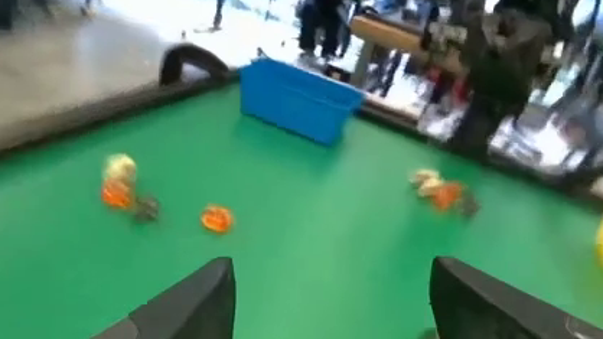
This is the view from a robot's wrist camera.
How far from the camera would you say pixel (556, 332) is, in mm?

68 millimetres.

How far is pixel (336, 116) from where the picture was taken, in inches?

22.9 inches.

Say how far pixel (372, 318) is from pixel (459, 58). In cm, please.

36.2 centimetres.

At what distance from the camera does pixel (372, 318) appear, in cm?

32.4 centimetres.

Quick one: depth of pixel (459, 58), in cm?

56.4 centimetres.

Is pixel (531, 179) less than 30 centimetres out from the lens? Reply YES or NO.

NO.

